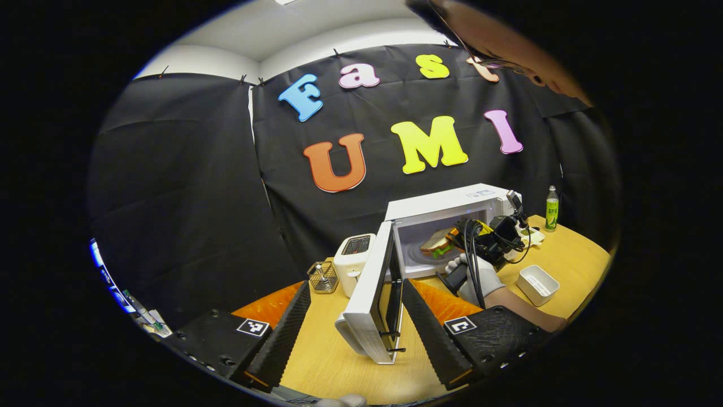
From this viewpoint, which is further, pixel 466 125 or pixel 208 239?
pixel 466 125

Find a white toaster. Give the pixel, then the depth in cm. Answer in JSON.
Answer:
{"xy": [353, 263], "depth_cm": 47.4}

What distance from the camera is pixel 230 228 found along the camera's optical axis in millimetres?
682

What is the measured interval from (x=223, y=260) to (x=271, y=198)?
0.457 m

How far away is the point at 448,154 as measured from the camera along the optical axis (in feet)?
2.674

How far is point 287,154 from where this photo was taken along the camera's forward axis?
2.912ft

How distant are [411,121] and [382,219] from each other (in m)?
0.601

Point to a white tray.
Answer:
(538, 284)

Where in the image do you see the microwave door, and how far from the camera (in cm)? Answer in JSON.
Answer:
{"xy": [373, 297], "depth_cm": 18.9}

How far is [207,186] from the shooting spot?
60.2 centimetres

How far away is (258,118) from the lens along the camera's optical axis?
871 millimetres

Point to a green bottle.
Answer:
[552, 208]

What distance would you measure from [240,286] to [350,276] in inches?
24.14

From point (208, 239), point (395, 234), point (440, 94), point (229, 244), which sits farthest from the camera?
point (440, 94)

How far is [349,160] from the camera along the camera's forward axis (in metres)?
0.877

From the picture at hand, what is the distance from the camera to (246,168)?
31.03 inches

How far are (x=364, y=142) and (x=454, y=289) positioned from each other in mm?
813

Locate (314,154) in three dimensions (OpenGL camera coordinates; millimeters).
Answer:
(-230, 305, -884)

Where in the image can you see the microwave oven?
(449, 221)

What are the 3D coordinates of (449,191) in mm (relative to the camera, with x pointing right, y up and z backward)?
(372, 67, -679)

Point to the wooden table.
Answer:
(333, 350)

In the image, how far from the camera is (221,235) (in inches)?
25.01

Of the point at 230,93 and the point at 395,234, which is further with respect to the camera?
the point at 230,93
